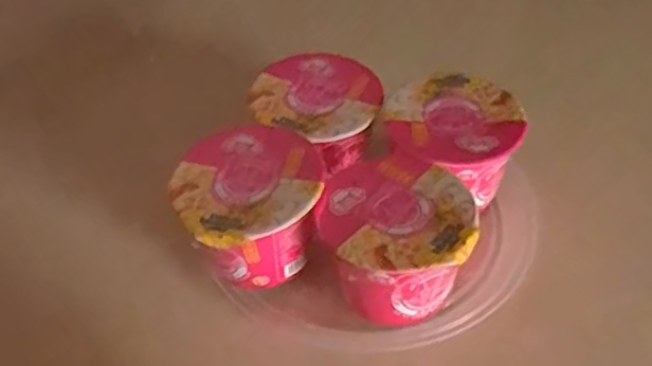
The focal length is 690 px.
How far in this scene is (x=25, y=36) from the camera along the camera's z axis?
0.887 metres

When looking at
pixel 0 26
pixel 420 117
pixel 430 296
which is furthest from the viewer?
pixel 0 26

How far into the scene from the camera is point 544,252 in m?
0.476

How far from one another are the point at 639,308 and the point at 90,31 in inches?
29.85

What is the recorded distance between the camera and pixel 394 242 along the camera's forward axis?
0.407 m

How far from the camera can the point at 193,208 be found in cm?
42.6

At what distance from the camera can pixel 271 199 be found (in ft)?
1.404

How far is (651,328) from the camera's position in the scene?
1.431ft

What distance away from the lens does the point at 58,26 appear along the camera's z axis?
906 mm

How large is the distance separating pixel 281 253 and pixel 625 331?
222mm

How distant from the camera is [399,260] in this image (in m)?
0.398

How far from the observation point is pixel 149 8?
3.109 ft

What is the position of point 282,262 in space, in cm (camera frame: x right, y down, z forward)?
(-2.8, 5.1, 44.1)

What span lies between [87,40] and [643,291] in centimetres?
75.1

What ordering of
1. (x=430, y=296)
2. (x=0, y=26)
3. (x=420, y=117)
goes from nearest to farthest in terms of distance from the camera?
(x=430, y=296) → (x=420, y=117) → (x=0, y=26)

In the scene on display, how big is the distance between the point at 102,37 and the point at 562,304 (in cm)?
71.8

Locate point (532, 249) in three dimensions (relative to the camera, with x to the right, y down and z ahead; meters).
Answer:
(0.143, 0.046, 0.477)

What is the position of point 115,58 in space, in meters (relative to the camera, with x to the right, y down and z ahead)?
(-0.288, -0.170, 0.948)

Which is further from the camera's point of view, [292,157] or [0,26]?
[0,26]

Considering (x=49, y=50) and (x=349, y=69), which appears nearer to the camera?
(x=349, y=69)

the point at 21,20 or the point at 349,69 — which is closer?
the point at 349,69

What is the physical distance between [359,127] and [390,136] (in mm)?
26

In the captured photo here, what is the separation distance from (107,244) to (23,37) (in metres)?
0.503
